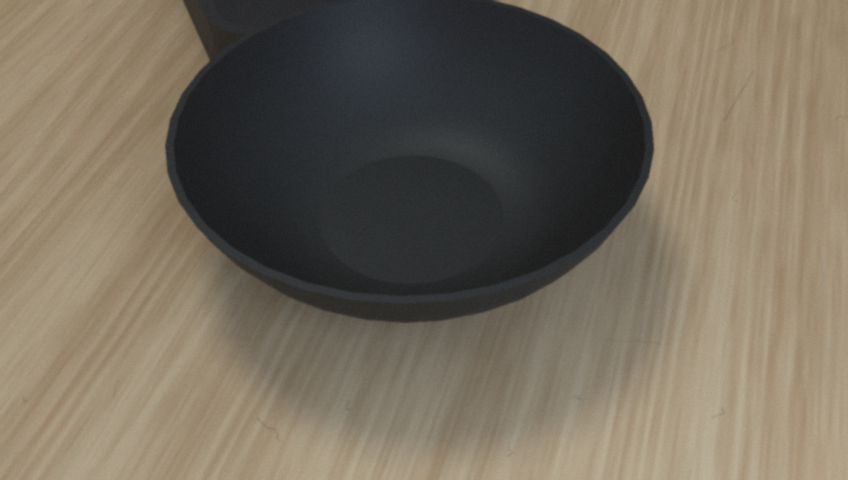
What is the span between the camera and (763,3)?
0.501m

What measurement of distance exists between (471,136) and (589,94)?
0.056 metres

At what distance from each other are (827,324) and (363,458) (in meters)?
0.174

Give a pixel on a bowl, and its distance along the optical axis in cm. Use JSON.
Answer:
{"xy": [409, 155], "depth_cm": 41.3}

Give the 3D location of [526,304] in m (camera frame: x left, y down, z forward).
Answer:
(-0.038, 0.024, 0.360)

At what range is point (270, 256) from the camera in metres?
0.355

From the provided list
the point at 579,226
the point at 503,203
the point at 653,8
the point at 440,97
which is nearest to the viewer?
the point at 579,226

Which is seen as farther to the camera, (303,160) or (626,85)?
(303,160)

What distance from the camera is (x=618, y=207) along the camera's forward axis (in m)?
0.333

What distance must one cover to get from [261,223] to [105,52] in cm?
16.4

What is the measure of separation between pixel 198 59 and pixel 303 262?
155 mm

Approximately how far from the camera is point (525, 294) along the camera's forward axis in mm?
312

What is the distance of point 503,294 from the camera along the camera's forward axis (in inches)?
11.80

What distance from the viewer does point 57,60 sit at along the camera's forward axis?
471 mm

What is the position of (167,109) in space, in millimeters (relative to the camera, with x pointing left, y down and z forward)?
(117, -59, 443)

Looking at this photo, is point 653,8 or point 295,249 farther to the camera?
point 653,8

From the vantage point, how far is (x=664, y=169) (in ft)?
1.350

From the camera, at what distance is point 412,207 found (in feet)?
1.282
